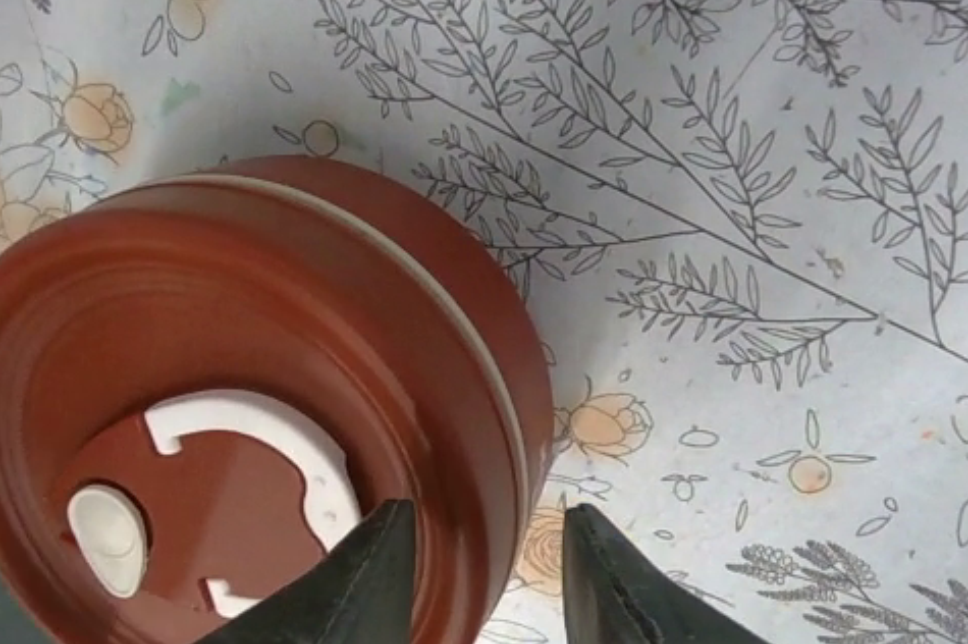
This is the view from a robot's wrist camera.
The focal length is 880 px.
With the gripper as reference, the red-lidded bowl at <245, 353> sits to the left.
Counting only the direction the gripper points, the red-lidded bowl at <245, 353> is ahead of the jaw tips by 0.8 inches.
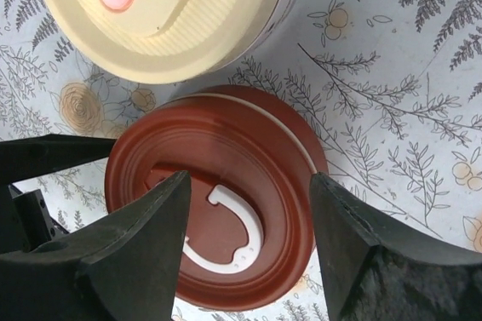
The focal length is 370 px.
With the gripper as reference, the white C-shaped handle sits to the left.
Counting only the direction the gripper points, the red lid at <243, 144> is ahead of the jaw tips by 0.8 inches.
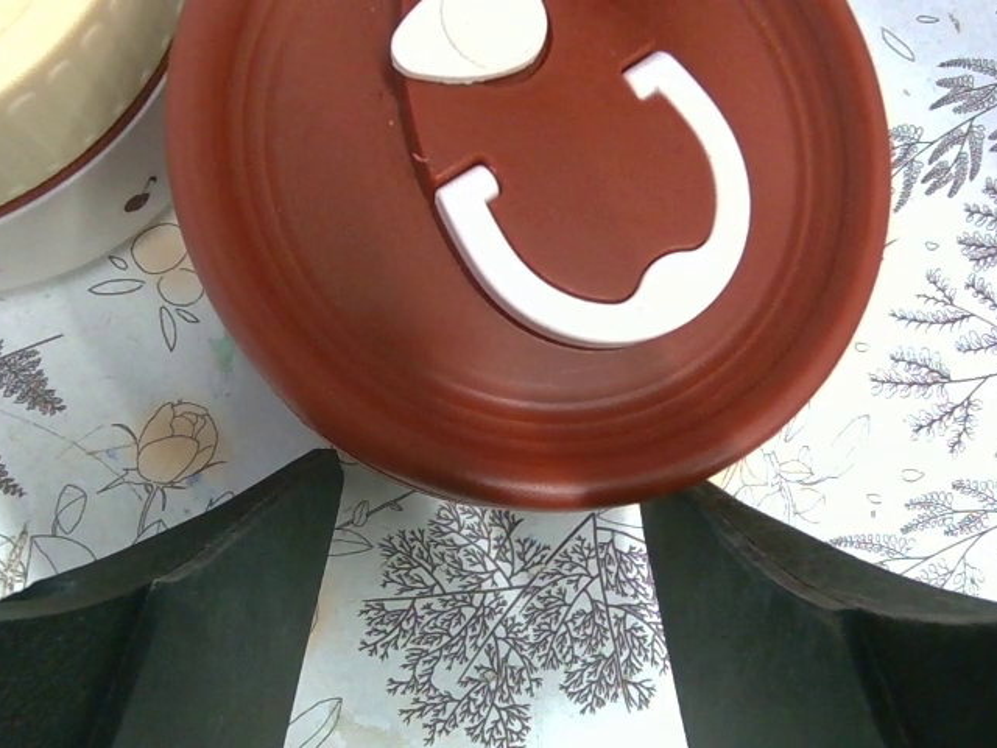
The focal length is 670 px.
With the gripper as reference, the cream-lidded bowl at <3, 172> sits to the left.
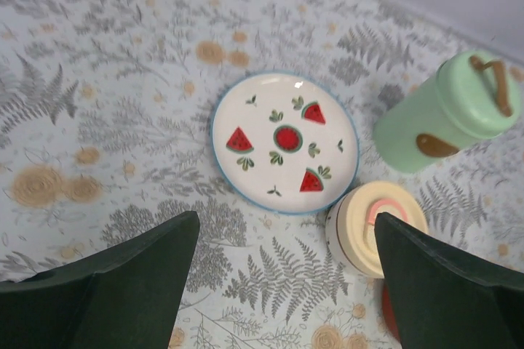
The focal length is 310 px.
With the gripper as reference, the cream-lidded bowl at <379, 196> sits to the right.
